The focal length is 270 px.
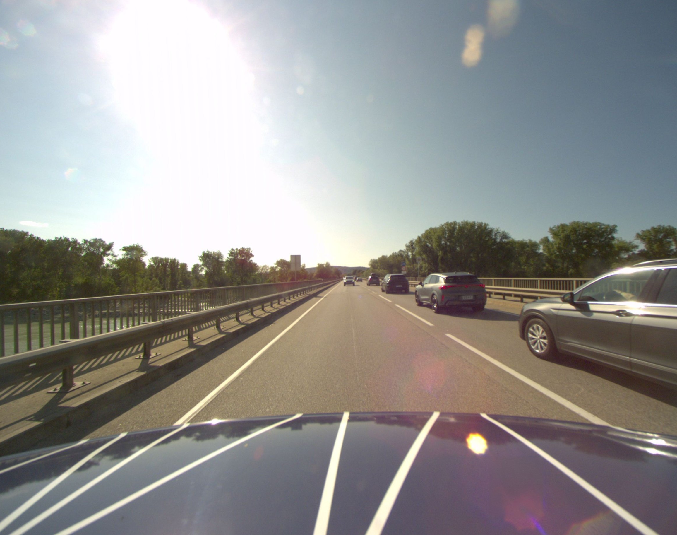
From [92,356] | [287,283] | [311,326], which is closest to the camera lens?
[92,356]

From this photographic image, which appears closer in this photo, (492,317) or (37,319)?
(37,319)

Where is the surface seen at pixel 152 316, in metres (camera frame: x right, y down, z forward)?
(-4.47, 1.21, 6.56)

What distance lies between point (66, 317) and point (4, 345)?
90 centimetres

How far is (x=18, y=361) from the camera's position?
3.91 meters

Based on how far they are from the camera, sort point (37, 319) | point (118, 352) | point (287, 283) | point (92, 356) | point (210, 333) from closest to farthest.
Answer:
point (92, 356) → point (118, 352) → point (37, 319) → point (210, 333) → point (287, 283)

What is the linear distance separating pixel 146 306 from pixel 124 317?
2.15ft

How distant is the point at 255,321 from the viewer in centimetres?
936

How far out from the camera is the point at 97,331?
5134mm

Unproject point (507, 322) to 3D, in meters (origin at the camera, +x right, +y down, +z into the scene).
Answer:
(5.50, 1.79, 8.37)

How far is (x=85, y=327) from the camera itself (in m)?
4.94

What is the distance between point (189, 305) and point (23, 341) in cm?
413

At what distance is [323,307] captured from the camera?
14.7m

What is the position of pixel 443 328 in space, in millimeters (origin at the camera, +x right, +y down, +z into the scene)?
(3223, 1863, 7914)

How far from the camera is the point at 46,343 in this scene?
14.1 ft

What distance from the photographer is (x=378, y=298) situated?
19237 mm

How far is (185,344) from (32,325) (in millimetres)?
2577

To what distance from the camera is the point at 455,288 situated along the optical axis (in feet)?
30.2

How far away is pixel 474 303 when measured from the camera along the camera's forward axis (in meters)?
9.01

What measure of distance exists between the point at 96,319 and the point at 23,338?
1.11 metres

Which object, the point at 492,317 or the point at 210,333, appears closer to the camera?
the point at 210,333

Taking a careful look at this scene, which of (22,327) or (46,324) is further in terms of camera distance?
(46,324)

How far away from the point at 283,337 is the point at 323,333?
3.88 ft
